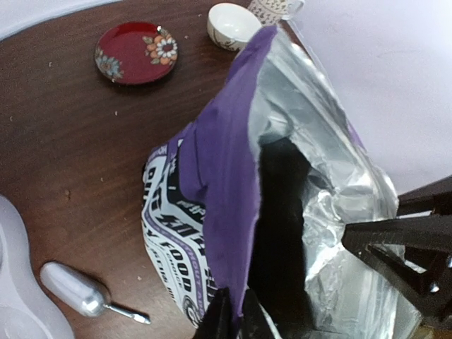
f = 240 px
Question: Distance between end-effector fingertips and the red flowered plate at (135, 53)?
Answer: 44.2 centimetres

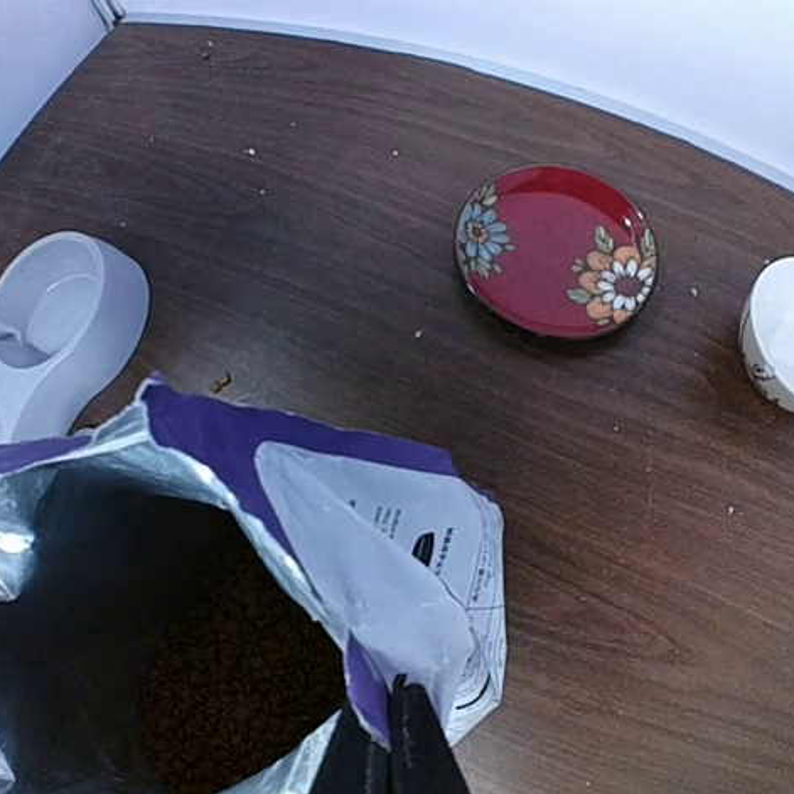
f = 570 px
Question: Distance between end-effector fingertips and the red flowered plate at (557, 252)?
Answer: 39.4 centimetres

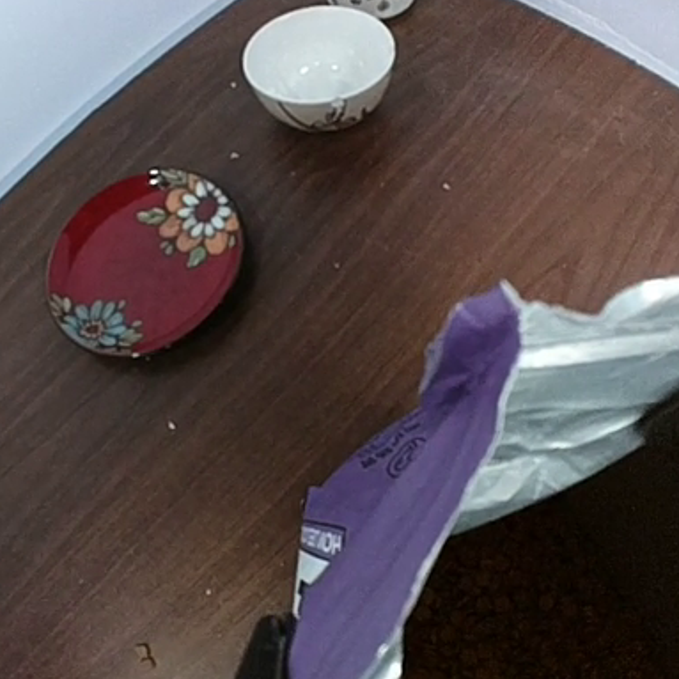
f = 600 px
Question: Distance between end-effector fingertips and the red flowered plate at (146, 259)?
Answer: 38.0 centimetres

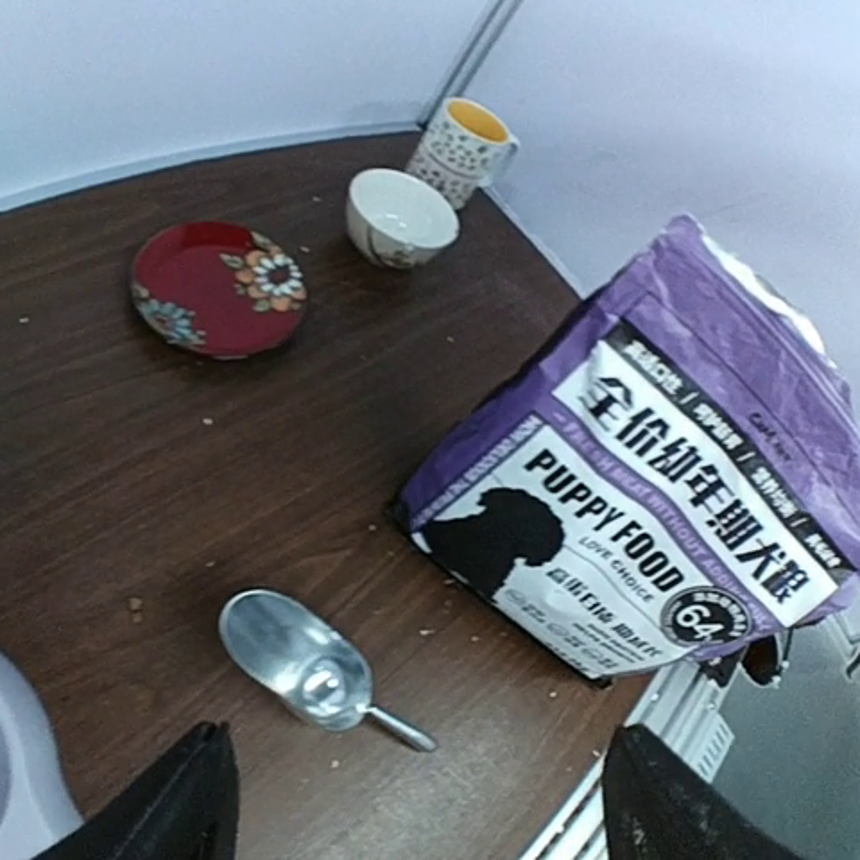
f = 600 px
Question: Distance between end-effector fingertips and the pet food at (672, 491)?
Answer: 27.5 centimetres

